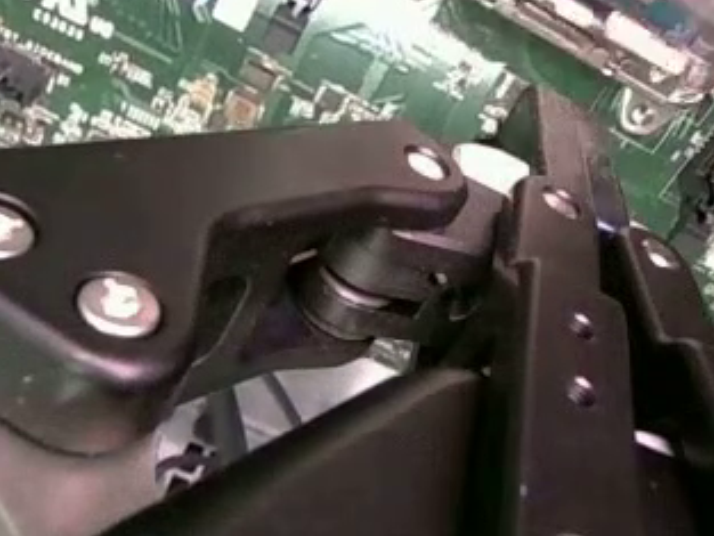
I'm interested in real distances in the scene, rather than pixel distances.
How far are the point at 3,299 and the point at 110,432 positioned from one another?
1.3 cm

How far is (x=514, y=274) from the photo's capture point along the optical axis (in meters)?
0.10

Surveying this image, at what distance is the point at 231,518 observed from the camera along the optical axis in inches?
2.68

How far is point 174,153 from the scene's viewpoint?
3.86 inches

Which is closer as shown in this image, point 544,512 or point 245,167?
point 544,512

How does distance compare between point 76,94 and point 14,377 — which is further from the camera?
point 76,94

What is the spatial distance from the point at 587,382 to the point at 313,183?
0.125ft

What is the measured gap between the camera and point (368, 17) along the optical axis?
0.19 m

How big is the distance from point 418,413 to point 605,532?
0.071 ft

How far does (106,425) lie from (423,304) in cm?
5.1

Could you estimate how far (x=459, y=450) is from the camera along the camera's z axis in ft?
0.27

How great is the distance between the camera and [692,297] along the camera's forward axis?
0.12 metres

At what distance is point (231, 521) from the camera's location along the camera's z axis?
2.67 inches

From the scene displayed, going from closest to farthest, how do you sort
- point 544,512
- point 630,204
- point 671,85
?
1. point 544,512
2. point 671,85
3. point 630,204

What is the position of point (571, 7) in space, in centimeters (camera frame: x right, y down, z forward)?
(4.3, -5.2, 17.5)

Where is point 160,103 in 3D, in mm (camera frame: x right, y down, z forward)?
(-44, -38, 212)

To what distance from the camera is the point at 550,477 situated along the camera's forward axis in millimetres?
73

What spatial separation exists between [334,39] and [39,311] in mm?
134

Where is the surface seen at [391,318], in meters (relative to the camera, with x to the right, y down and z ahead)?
(0.005, 0.006, 0.116)

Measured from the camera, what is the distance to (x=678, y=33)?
0.574 ft

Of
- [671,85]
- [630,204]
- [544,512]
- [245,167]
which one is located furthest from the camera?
[630,204]
